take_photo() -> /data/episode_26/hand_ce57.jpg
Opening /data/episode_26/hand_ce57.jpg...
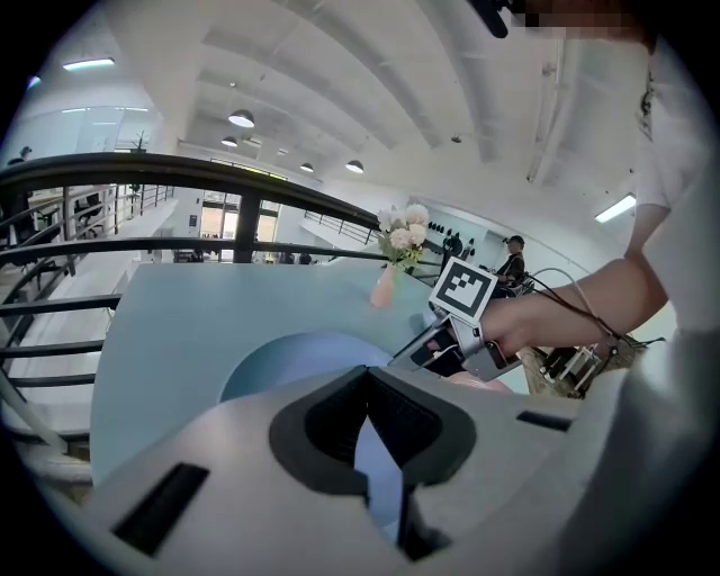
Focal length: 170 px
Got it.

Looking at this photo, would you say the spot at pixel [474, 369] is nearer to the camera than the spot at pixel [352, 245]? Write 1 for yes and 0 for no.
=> 1
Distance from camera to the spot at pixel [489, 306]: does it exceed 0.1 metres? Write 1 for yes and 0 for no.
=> 1
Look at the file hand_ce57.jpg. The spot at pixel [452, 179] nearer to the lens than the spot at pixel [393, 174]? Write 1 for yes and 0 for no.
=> 1
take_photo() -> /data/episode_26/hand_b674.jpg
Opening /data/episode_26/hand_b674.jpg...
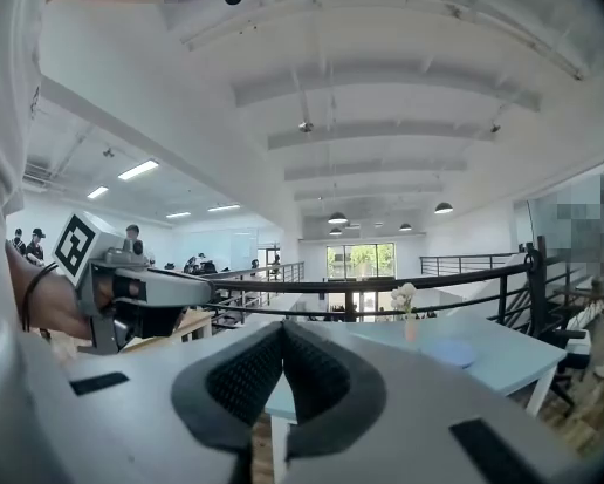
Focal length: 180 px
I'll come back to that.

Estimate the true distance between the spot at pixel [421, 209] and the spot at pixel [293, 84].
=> 7.48 metres.
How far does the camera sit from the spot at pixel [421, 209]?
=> 7.08 metres.
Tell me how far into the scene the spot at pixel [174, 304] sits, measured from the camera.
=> 0.14 metres.
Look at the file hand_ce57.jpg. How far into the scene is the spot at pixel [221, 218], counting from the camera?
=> 5.60 metres.
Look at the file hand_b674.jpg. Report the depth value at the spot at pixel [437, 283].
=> 1.14 metres.
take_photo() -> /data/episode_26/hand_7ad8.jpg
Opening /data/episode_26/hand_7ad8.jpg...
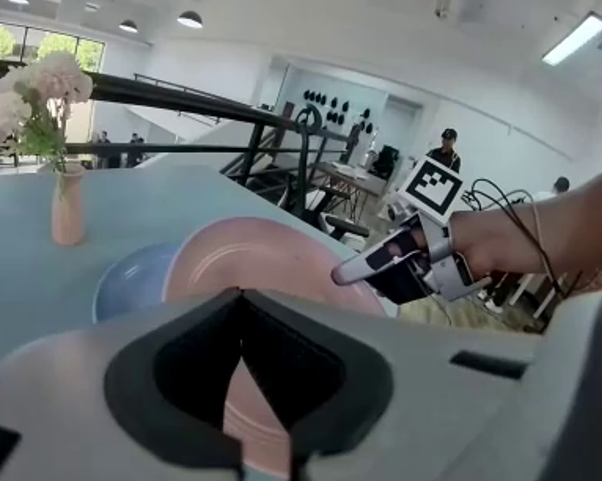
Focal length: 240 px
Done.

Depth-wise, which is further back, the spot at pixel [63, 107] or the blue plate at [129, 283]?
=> The blue plate at [129, 283].
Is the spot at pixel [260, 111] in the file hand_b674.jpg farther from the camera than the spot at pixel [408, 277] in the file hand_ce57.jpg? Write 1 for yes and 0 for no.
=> 1
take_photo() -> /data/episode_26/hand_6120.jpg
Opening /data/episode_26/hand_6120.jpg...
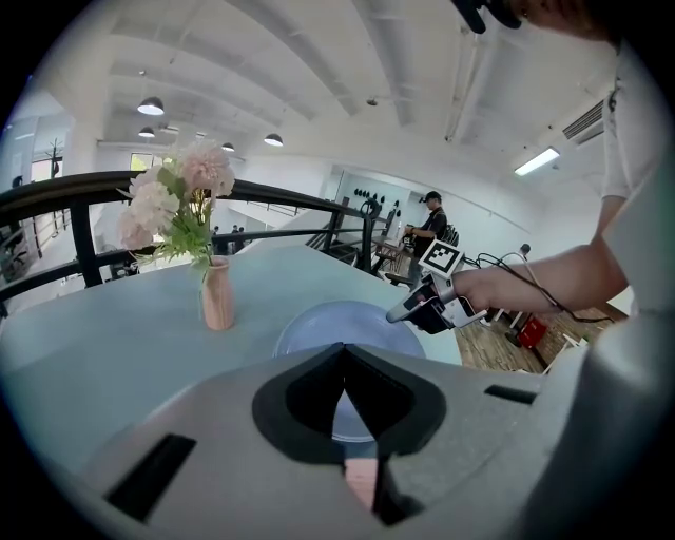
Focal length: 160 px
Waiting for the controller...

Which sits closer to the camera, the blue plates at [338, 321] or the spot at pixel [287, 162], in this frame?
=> The blue plates at [338, 321].
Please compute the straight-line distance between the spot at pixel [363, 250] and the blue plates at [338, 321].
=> 1.02 metres.
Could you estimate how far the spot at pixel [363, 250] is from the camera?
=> 1.30 metres.
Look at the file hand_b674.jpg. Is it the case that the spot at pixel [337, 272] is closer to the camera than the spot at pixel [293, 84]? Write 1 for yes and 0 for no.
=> 0
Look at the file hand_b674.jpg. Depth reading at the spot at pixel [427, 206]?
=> 6.67 metres.
